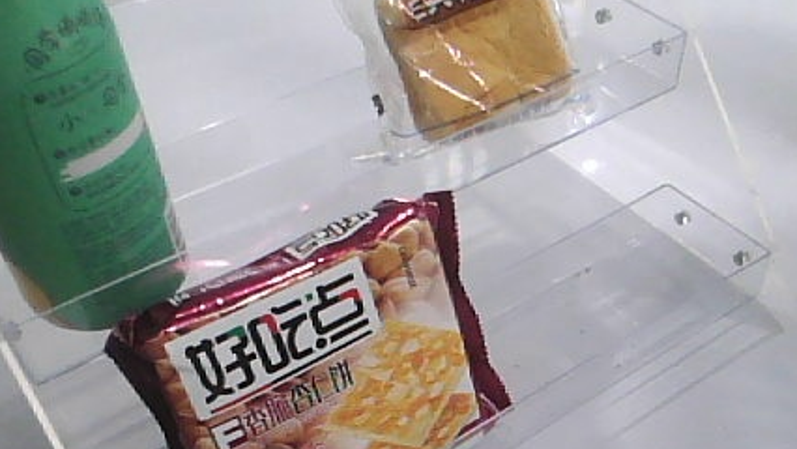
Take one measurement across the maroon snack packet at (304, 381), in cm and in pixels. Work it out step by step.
True span ~ 13.8 cm
Endpoints: (168, 446), (471, 303)
Span in the image = sqrt((471 - 168)**2 + (446 - 303)**2) = 335 px
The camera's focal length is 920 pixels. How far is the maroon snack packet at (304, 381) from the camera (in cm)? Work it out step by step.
Distance = focal length * true span / span in the image = 920 * 13.8 / 335 = 37.9 cm
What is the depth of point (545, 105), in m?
0.44
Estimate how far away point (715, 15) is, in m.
0.73
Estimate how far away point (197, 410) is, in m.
0.34
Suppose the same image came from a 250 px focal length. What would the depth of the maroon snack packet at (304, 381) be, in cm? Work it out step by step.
Distance = focal length * true span / span in the image = 250 * 13.8 / 335 = 10.3 cm
